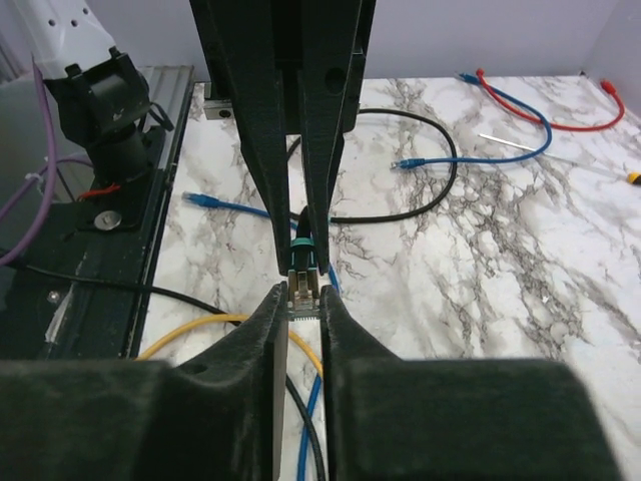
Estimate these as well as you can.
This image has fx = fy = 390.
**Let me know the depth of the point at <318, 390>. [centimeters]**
About 32.9 centimeters

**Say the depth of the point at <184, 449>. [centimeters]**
About 5.1 centimeters

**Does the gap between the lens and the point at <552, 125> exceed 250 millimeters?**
Yes

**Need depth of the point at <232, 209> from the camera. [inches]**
About 18.5 inches

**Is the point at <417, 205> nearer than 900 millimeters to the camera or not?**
Yes

